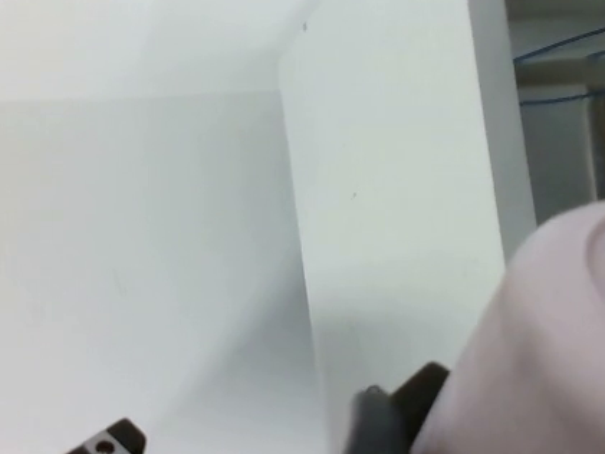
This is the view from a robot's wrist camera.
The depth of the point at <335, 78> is 92.4 cm.
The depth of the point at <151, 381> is 100.6 cm.
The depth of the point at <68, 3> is 81.0 cm.
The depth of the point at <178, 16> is 88.1 cm.
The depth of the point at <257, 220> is 108.6 cm.
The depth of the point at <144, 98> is 105.8 cm.
